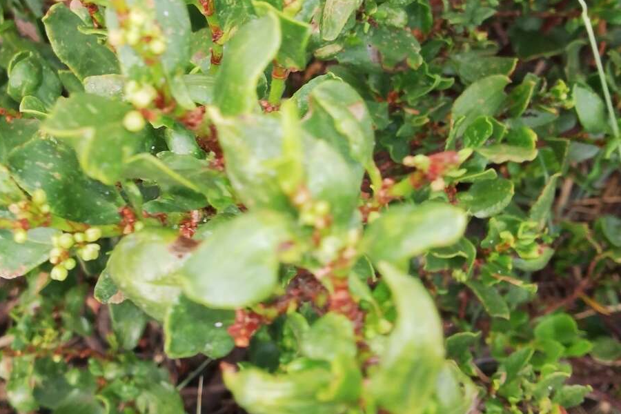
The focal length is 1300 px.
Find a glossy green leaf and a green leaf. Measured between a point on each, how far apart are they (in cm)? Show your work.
Glossy green leaf: at (239, 260), depth ~ 29.7 cm
Green leaf: at (417, 366), depth ~ 28.8 cm
Offset in the image plane ~ 4.6 cm
Depth offset = 29.7 - 28.8 = 0.9 cm
Distance = sqrt(offset in the image plane**2 + depth offset**2) = sqrt(4.6**2 + 0.9**2) = 4.7 cm
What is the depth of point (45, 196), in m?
0.37
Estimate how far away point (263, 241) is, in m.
0.30
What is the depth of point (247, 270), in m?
0.30
